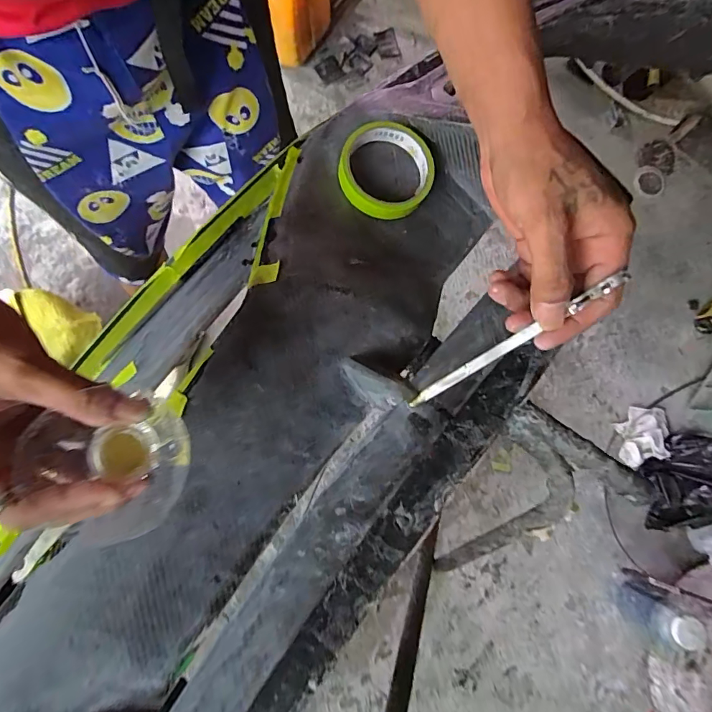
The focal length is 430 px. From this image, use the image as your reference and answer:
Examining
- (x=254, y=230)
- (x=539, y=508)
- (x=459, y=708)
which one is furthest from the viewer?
(x=459, y=708)

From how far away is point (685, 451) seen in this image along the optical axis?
1103mm

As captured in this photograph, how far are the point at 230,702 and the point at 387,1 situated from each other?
76.66 inches

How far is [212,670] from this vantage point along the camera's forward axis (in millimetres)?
307

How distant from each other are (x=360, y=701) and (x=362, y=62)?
73.55 inches

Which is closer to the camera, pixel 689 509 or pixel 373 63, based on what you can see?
pixel 689 509

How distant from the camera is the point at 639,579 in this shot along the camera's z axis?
42.26 inches

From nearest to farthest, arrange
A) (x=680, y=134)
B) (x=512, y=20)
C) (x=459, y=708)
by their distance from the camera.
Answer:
(x=512, y=20) → (x=459, y=708) → (x=680, y=134)

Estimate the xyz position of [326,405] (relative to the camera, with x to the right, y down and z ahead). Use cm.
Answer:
(-2.4, 4.1, 35.5)

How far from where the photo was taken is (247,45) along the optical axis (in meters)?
0.48

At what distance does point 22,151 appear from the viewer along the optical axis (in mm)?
484

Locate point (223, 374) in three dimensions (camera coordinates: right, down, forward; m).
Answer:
(-0.102, 0.014, 0.330)

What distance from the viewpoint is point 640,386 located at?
120.6 centimetres

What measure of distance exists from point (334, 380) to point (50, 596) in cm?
25.3

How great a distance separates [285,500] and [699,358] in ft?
4.54

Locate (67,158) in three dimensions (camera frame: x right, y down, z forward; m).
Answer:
(-0.348, -0.239, 0.516)

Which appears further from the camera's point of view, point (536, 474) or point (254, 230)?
point (536, 474)

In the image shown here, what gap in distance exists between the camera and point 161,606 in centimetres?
32.2

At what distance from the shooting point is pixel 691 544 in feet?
3.69

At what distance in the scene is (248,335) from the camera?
0.33 m

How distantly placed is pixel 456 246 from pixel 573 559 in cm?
104.9

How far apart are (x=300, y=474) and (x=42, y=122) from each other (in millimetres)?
469
